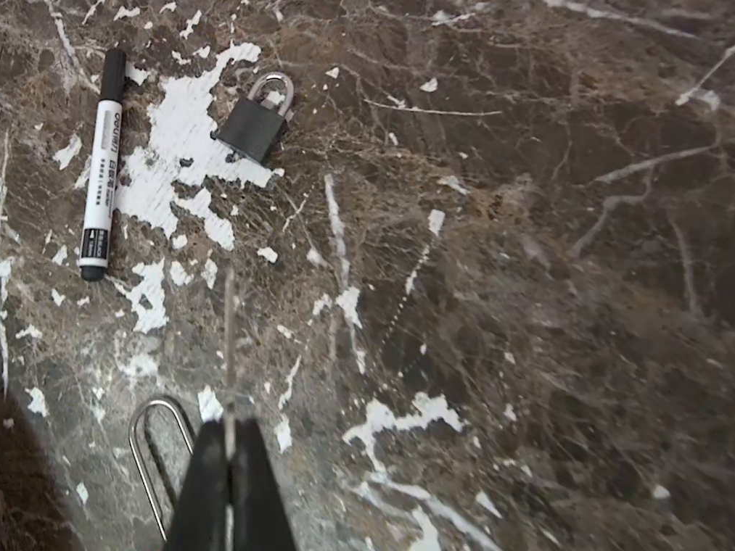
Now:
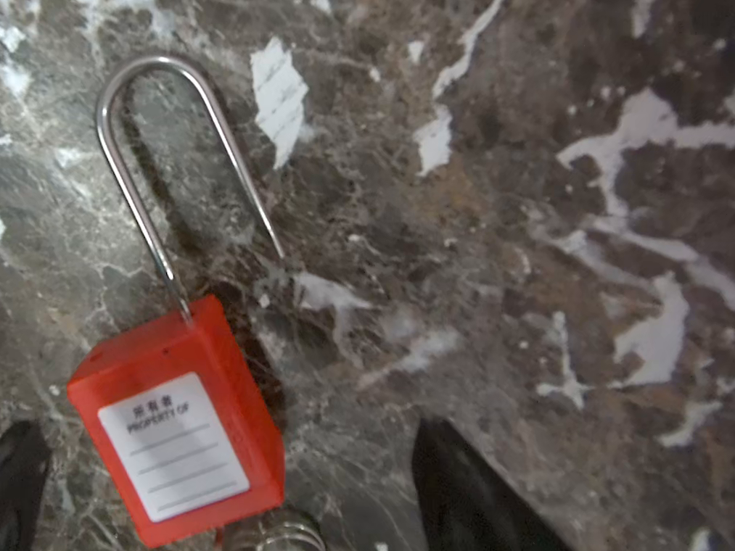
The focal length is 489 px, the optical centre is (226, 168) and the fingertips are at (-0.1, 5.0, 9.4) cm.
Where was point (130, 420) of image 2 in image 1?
out of view
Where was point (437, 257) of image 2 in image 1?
[296, 502]
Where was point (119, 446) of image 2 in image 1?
out of view
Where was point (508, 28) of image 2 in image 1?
[305, 373]
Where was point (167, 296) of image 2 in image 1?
[162, 534]
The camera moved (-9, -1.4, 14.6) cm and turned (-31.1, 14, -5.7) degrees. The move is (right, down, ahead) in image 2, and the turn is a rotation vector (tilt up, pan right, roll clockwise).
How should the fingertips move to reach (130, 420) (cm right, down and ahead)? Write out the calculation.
In image 1: out of view, so can't triangulate
Estimated depth ≈ 11.6 cm
Right of the camera ≈ -2.3 cm
Down from the camera ≈ 5.6 cm
From the fingertips = (right, down, depth) - fingertips = (-2.3, 5.6, 11.6) - (-0.1, 5.0, 9.4) = (-2.2, 0.6, 2.2) cm
Between the fingers? no
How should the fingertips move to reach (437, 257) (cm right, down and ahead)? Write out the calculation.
In image 1: (296, 502)
Lens distortion: small
Without the rotation = (296, 502) rotated by (31.1, -14, 5.7) degrees = (156, 194)
Shift in x = 156 - 437 = -281 px
Pixels from centre = 156 - 226 = -70 px
Depth = (focal length * move right - pixels from centre * move ahead) / shift = (489 * (-9) - (-70) * 14.6) / (-281) = (-4401 - (-1022)) / (-281) = -3379 / (-281) = 12.0 cm
Right of the camera ≈ 5.2 cm
Down from the camera ≈ 2.0 cm
From the fingertips = (right, down, depth) - fingertips = (5.2, 2.0, 12.0) - (-0.1, 5.0, 9.4) = (5.3, -3.0, 2.6) cm
Between the fingers? no
